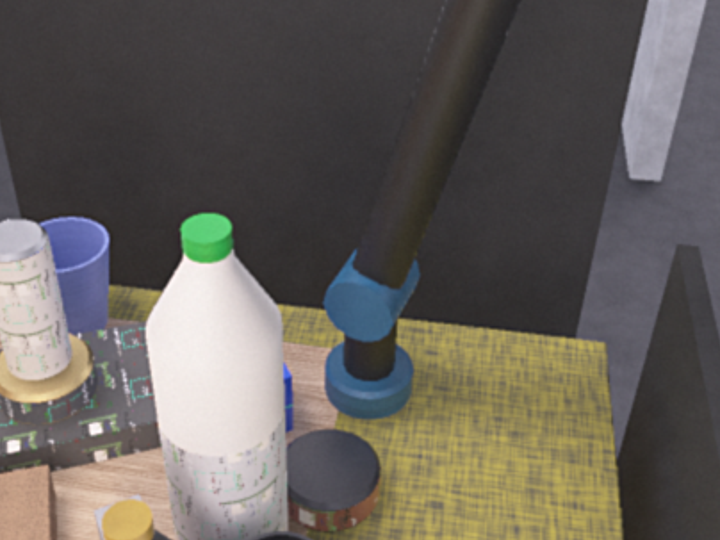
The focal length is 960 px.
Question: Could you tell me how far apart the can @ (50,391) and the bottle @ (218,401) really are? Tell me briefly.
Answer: Close to 0.254 meters.

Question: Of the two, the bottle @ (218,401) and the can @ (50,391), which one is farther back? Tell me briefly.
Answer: The can, I'd say.

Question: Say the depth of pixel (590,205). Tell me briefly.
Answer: Close to 1.156 meters.

